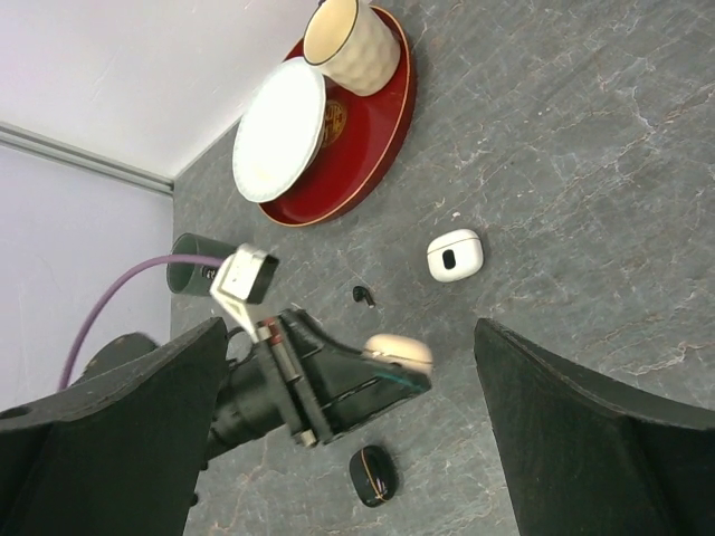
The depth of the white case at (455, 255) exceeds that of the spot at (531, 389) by two hundred ninety-six millimetres.
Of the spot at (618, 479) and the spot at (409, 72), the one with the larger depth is the spot at (409, 72).
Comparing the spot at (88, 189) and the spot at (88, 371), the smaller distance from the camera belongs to the spot at (88, 371).
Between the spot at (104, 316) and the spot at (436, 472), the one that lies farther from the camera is the spot at (104, 316).
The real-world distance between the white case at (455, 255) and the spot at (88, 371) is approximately three hundred two millimetres.
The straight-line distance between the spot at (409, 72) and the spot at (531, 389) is four hundred forty-five millimetres.
